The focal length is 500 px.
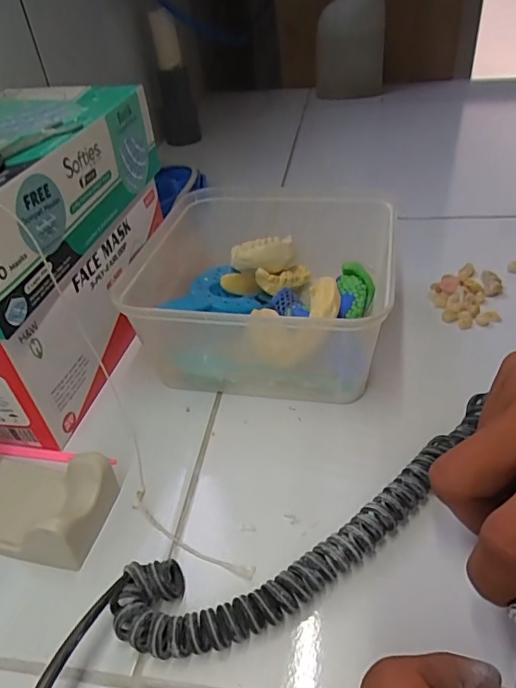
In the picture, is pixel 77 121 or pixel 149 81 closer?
pixel 77 121

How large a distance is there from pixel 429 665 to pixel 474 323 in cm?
24.5

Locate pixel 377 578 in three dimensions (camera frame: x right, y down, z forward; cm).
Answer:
(5.4, 10.6, 22.2)

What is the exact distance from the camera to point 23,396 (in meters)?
0.268

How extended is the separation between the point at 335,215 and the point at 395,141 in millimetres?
636

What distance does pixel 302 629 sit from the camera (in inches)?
8.27

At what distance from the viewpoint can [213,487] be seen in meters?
0.269

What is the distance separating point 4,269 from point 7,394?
2.87 inches

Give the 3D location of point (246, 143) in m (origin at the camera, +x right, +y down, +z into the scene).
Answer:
(-0.023, -0.401, 0.999)

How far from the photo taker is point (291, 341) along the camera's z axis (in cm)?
26.9

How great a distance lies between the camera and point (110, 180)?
31.4cm

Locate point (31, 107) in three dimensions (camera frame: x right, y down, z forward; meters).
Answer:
(-0.149, -0.156, 0.331)

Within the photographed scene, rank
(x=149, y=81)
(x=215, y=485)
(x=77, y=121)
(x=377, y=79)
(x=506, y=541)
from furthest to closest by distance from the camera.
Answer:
(x=377, y=79) → (x=149, y=81) → (x=77, y=121) → (x=215, y=485) → (x=506, y=541)

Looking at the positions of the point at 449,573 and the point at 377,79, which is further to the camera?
the point at 377,79

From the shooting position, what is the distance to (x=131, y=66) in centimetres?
60.4

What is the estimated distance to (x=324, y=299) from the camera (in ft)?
1.006

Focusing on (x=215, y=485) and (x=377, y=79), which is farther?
(x=377, y=79)

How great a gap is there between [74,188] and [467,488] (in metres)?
0.249

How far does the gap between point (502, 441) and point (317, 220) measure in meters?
0.229

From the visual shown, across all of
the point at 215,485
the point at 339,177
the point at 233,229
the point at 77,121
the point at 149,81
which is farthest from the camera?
the point at 339,177

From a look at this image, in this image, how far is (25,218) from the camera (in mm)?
242

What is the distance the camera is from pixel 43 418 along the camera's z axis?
0.919ft

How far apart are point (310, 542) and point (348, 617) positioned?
0.037 metres
